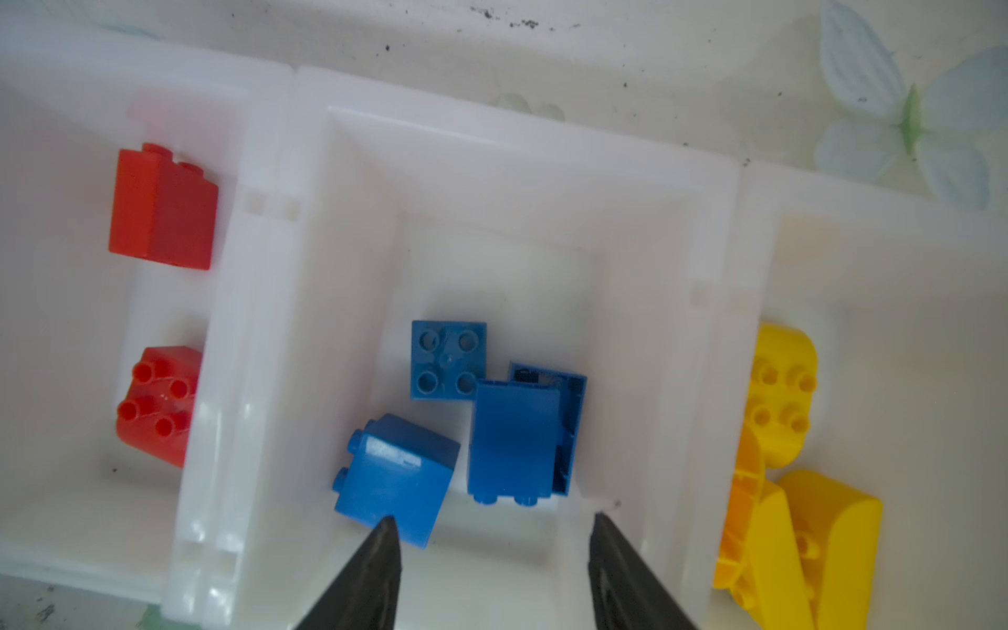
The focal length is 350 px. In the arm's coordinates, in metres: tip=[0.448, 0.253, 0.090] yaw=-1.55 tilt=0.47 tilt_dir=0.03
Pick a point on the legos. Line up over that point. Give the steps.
Legos: pixel (513, 436)
Going straight down, the gripper lands at: (498, 463)
Offset right in the picture ≈ 0.005 m
Offset up in the picture ≈ 0.010 m
Picture right, in the arm's axes = (cos(yaw), sin(yaw)) = (cos(-1.55), sin(-1.55)) = (0.021, -1.000)
Picture up, in the arm's axes = (-sin(yaw), cos(yaw)) = (1.000, 0.021)
Move = offset right · picture right + offset up · picture up = 0.005 · (0.021, -1.000) + 0.010 · (1.000, 0.021) = (0.010, -0.005) m
New position = tip + move = (0.448, 0.253) + (0.010, -0.005) = (0.458, 0.248) m
Length of the move = √(0.010² + (-0.005)²) = 0.011 m
Already lined up (within 0.02 m)? 0.011 < 0.02, so yes
